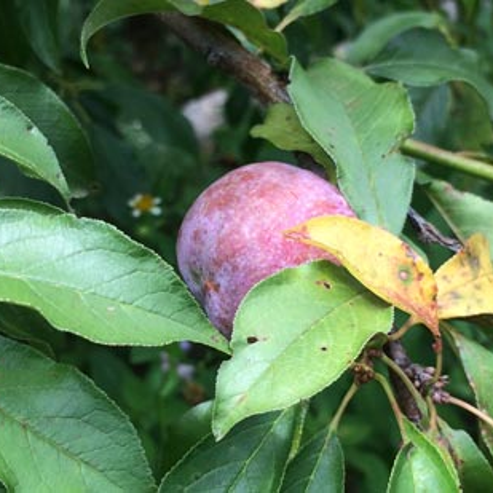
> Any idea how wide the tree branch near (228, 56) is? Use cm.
about 0.9 cm
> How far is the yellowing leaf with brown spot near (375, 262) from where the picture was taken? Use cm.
about 36.0 cm
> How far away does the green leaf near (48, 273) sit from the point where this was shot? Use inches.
about 13.0 in
